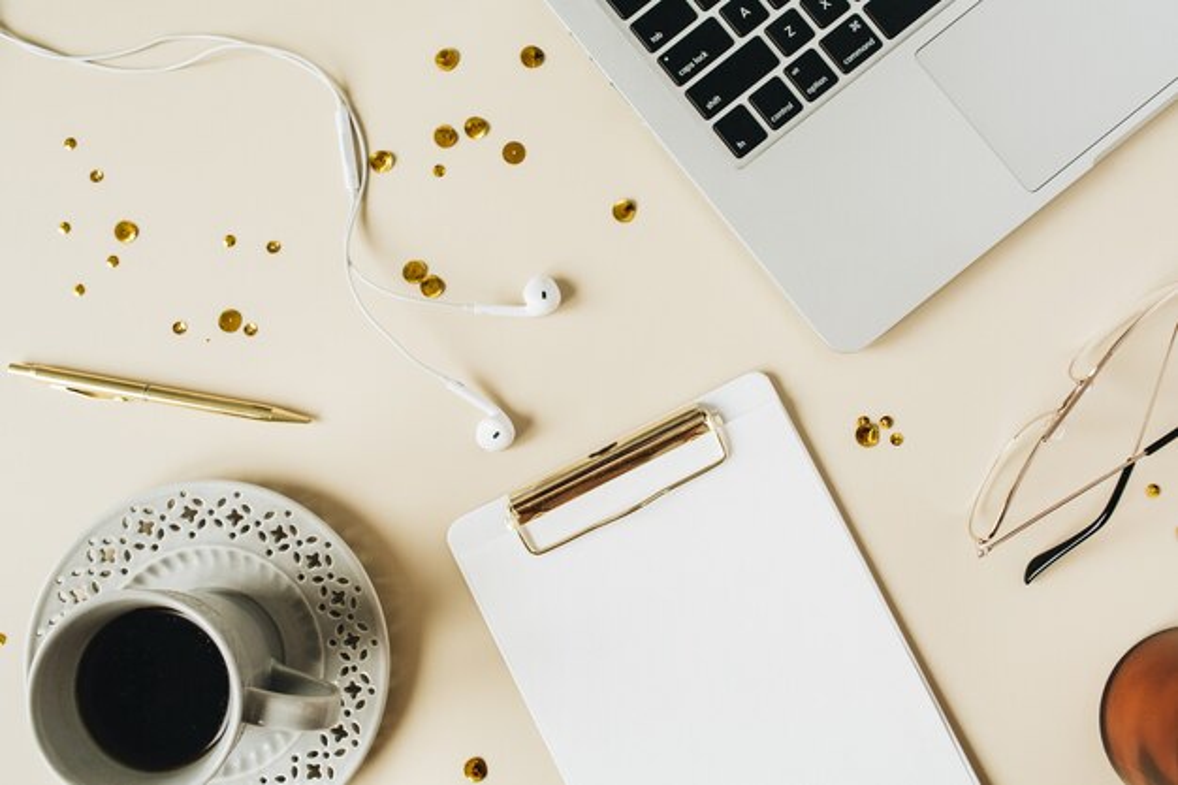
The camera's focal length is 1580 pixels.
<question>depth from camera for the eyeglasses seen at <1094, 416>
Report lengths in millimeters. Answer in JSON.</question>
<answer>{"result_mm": 710}</answer>
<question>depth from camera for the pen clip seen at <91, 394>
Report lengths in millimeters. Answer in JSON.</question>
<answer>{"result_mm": 716}</answer>
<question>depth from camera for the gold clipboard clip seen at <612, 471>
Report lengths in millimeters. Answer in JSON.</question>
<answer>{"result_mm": 697}</answer>
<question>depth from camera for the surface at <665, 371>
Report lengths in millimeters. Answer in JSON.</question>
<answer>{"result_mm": 708}</answer>
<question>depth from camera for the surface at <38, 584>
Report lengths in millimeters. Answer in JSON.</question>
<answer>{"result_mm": 718}</answer>
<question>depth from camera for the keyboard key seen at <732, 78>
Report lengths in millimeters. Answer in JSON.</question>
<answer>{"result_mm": 667}</answer>
